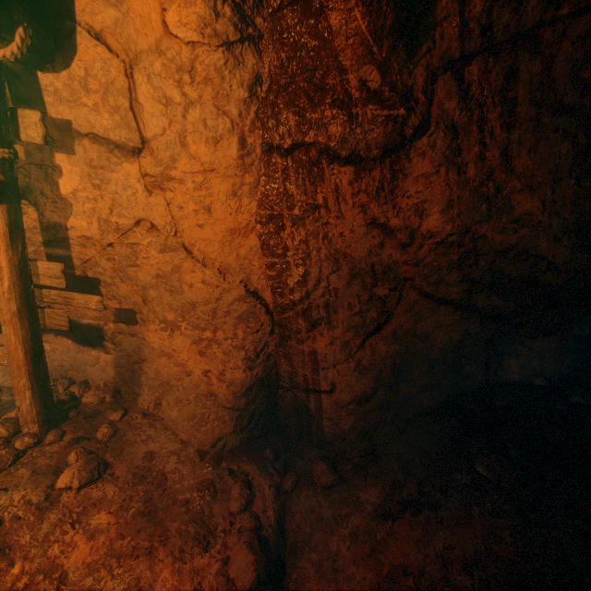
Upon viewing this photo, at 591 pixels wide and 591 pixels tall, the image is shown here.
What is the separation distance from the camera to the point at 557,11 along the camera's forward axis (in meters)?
2.23

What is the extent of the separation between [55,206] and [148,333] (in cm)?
166

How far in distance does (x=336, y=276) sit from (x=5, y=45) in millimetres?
3047

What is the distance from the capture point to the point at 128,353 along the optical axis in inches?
148

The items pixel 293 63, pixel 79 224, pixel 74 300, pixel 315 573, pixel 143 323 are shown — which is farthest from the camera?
pixel 143 323

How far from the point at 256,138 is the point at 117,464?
3.71 m

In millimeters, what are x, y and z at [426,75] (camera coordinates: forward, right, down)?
(2453, 1085, -1828)

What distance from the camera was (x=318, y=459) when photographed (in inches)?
128

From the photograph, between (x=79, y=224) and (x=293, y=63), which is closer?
(x=293, y=63)

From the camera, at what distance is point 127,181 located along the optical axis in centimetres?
290

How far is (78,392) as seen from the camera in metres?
3.99

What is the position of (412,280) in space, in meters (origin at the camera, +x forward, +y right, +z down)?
(3.29, 1.30, -0.17)

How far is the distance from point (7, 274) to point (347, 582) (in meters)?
3.91

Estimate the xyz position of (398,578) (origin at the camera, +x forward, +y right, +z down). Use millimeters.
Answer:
(2395, 834, 2294)

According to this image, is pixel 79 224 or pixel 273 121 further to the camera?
pixel 79 224

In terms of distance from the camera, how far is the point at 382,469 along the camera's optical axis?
3.21 meters

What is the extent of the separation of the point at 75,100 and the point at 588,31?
424cm

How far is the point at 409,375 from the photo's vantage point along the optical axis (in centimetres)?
365

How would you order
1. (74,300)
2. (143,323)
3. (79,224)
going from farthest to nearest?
(143,323) → (79,224) → (74,300)

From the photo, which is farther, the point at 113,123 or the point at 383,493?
the point at 383,493

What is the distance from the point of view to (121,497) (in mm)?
2984

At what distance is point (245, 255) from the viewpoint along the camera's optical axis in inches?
122

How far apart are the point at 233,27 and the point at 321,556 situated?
4.43 m
